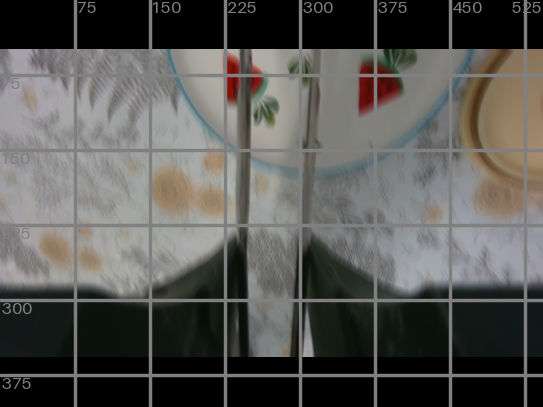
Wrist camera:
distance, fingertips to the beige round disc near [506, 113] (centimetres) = 18
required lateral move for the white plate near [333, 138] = right
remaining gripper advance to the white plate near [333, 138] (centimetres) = 9
